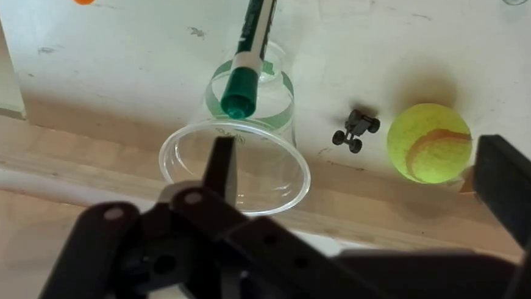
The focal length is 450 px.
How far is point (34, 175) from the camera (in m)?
0.38
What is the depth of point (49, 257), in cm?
36.3
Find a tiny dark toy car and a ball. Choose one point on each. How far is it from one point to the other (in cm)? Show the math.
Tiny dark toy car: pixel (355, 130), depth ≈ 37.8 cm
Ball: pixel (429, 143), depth ≈ 32.4 cm
Difference across the image ≈ 4.4 cm
Depth difference = 37.8 − 32.4 = 5.4 cm
Distance = √(difference across the image² + depth difference²) = √(4.4² + 5.4²) = 7.0 cm
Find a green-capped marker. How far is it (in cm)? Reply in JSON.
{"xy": [250, 46], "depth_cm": 24.8}
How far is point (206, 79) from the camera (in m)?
0.37
